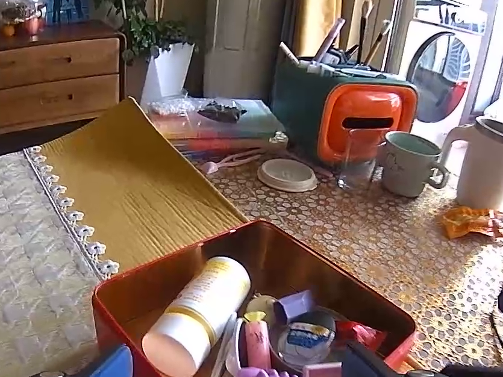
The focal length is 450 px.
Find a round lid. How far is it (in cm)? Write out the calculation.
Location: (289, 174)
Edge pixels: (257, 173), (316, 178)
Apparent size = sqrt((316 - 257)^2 + (178 - 173)^2) = 59 px
Actual size: about 8.3 cm
Depth = focal length * actual size / apparent size = 450 * 8.3 / 59 = 63.3 cm
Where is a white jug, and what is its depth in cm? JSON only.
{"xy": [493, 164], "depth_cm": 55.7}
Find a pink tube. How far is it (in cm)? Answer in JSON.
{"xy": [259, 345], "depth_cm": 32.4}
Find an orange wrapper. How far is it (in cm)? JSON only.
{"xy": [474, 223], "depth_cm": 55.4}
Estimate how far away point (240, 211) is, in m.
0.552
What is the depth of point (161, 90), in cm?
172.3
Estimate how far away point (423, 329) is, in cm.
40.8
